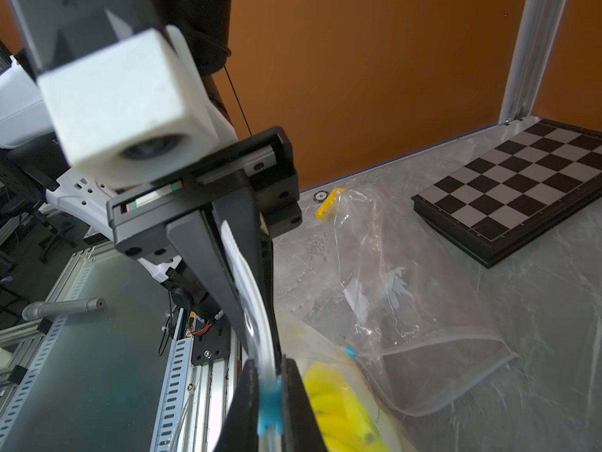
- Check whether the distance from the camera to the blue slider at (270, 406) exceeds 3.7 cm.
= yes
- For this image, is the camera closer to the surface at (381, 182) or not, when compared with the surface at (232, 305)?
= no
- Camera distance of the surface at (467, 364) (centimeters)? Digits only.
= 37.2
